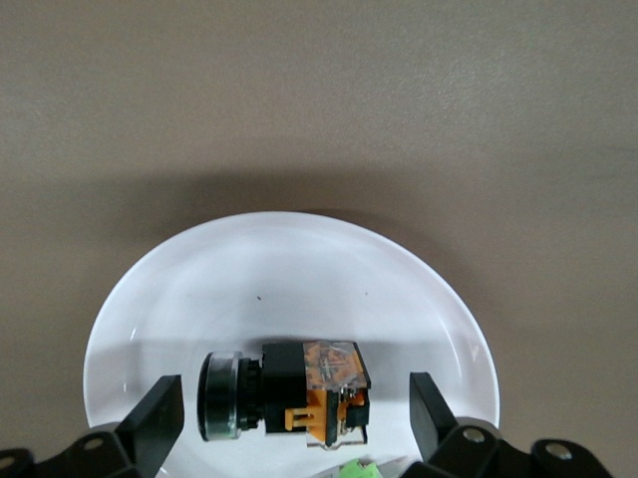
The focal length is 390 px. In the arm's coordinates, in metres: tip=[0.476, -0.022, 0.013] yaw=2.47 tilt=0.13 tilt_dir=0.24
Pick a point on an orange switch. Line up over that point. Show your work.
Orange switch: at (284, 394)
Where the gripper would land: (295, 380)
Offset right in the picture: about -0.002 m
Offset up in the picture: about 0.002 m
Picture right, in the arm's axes = (cos(yaw), sin(yaw)) = (cos(2.47), sin(2.47)) = (-0.783, 0.622)
Picture up, in the arm's axes = (-sin(yaw), cos(yaw)) = (-0.622, -0.783)
Move = offset right * picture right + offset up * picture up = -0.002 * (-0.783, 0.622) + 0.002 * (-0.622, -0.783) = (0.000, -0.003) m
New position = tip + move = (0.476, -0.022) + (0.000, -0.003) = (0.476, -0.025) m
Distance to move = sqrt(0.000^2 + (-0.003)^2) = 0.003 m
Lined up to begin with (within 0.02 m)? 0.003 < 0.02, so yes
